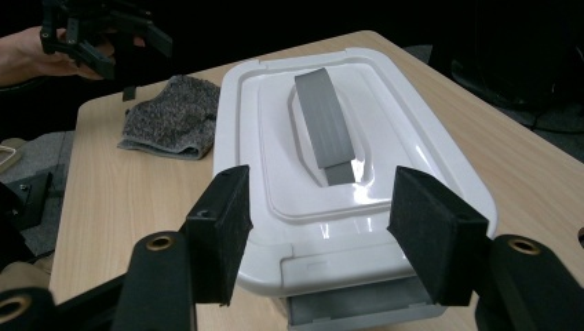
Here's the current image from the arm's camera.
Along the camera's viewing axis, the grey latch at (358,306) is 16.2 centimetres out.
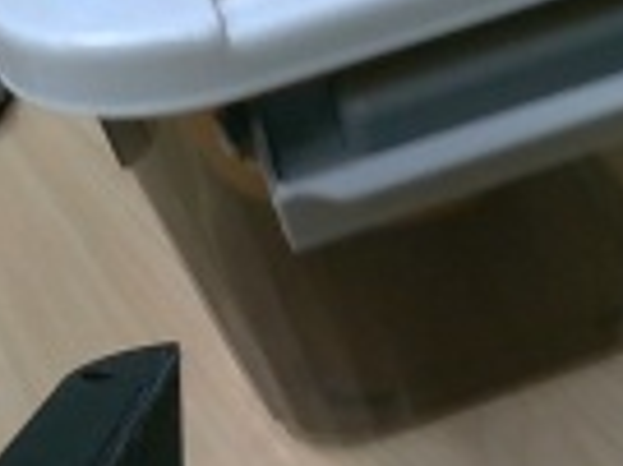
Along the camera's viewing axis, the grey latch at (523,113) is 16.2 centimetres out.
